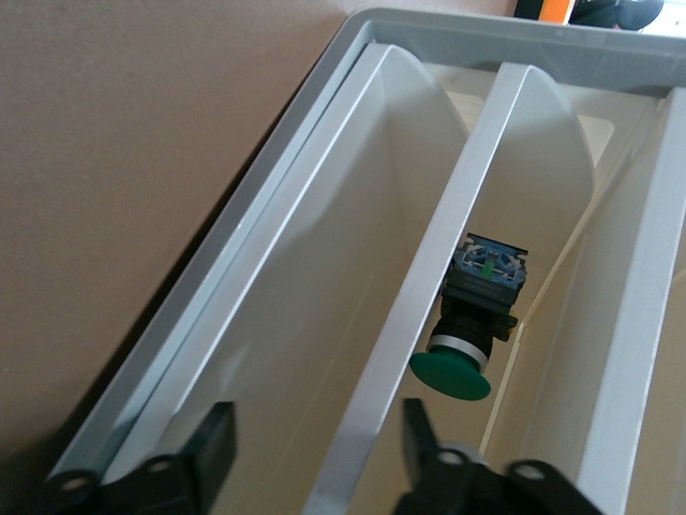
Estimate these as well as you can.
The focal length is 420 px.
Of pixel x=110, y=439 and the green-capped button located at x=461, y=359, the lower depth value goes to pixel x=110, y=439.
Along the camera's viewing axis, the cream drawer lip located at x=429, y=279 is 6 inches out.
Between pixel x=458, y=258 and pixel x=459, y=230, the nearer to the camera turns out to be pixel x=459, y=230.
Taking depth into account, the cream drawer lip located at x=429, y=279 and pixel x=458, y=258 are 2 inches apart.
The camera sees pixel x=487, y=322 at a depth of 8 inches.
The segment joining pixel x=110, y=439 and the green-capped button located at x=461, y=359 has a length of 5 inches.
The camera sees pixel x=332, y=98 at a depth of 7 inches.
